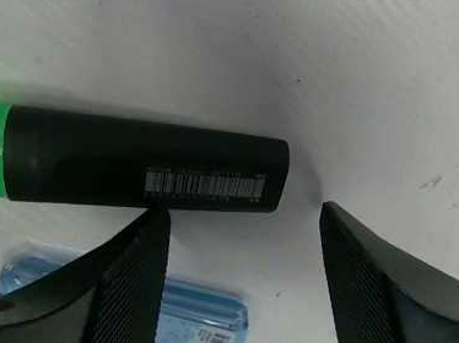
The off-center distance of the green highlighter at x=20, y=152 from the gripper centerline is fifty-four millimetres left.
